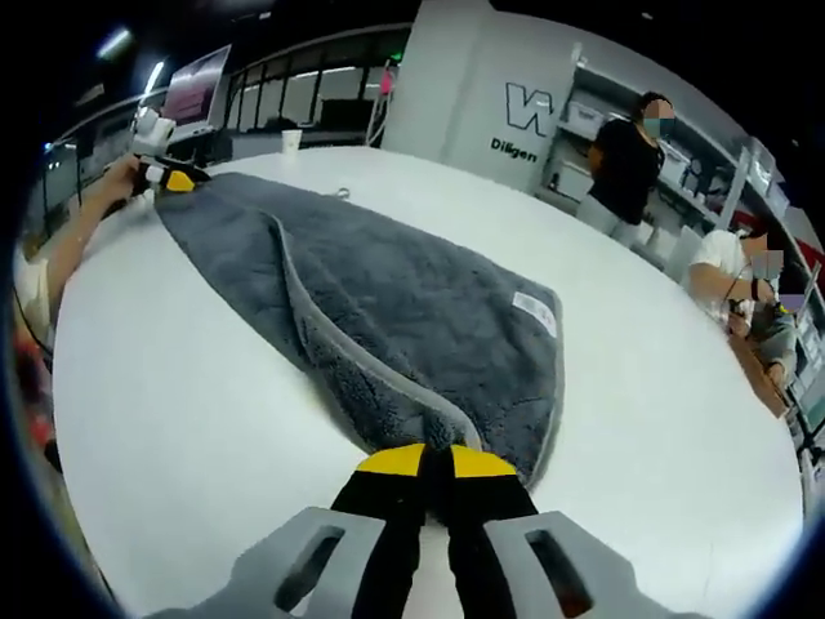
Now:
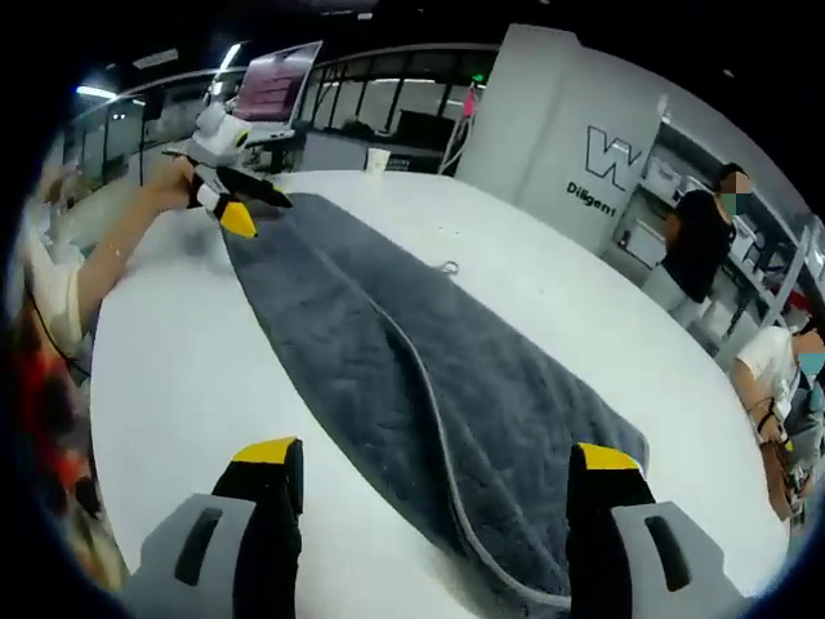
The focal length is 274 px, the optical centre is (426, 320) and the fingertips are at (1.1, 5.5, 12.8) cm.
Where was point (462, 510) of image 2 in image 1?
[308, 310]
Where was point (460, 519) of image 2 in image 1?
[305, 317]
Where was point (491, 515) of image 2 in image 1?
[343, 328]
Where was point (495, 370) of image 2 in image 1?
[366, 240]
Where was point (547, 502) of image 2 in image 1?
[409, 322]
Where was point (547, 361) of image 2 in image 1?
[425, 236]
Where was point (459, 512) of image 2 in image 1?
[304, 313]
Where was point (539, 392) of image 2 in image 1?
[410, 250]
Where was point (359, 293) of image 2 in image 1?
[252, 210]
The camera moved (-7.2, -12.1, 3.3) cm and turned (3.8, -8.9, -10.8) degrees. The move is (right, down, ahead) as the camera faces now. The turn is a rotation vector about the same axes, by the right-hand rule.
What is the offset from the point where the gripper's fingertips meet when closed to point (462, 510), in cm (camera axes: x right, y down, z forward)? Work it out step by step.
Same point in image 1: (308, 310)
Lens distortion: too large to triangulate
Depth by eye: about 13.9 cm
Right of the camera: about 2.2 cm
Down from the camera: about 11.7 cm
Offset = (right, down, depth) - fingertips = (2.2, 11.7, 13.9) - (1.1, 5.5, 12.8) = (1.1, 6.2, 1.1) cm
Would the fingertips close on that exact spot? no
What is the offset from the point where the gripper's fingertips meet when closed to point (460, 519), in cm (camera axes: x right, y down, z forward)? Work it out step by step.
Same point in image 1: (305, 317)
Lens distortion: too large to triangulate
Depth by eye: about 13.5 cm
Right of the camera: about 2.1 cm
Down from the camera: about 12.2 cm
Offset = (right, down, depth) - fingertips = (2.1, 12.2, 13.5) - (1.1, 5.5, 12.8) = (1.0, 6.7, 0.7) cm
Would the fingertips close on that exact spot? no
